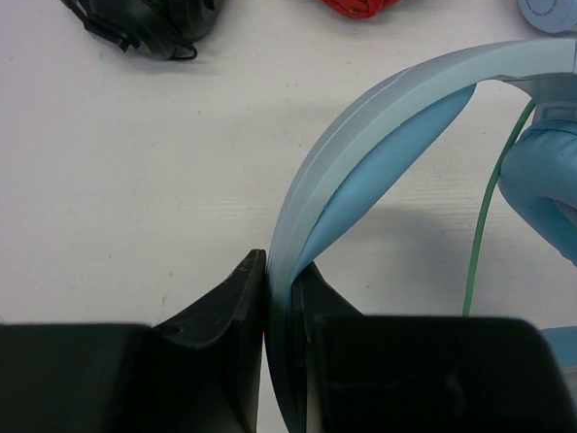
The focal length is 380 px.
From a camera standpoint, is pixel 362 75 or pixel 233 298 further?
pixel 362 75

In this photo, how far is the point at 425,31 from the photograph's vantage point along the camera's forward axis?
343 mm

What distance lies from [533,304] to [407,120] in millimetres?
275

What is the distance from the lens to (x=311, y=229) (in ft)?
0.35

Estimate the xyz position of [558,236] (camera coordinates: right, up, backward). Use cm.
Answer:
(12.0, -0.9, -16.5)

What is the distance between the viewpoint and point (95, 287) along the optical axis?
348mm

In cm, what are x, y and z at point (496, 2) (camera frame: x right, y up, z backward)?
(19.0, 19.5, -33.8)

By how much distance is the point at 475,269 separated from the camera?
31.0cm

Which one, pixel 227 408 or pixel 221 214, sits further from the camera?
pixel 221 214

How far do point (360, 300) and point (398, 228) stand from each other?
0.07 m

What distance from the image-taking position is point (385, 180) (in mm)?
112

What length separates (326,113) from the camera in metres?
0.34

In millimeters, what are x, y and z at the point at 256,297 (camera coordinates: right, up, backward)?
(-9, -22, -105)

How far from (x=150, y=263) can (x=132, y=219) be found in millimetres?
44

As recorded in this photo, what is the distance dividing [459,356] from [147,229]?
349 millimetres

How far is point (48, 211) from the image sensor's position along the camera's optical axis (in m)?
0.36

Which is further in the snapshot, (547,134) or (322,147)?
(547,134)

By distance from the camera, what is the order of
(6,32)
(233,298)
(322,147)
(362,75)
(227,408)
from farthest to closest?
(6,32)
(362,75)
(322,147)
(233,298)
(227,408)

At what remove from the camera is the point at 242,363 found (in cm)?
7.9

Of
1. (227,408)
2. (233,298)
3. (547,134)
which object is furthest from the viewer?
(547,134)

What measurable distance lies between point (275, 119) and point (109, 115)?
164mm

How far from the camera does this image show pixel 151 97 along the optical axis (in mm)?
366

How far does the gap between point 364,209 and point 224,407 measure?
69 millimetres
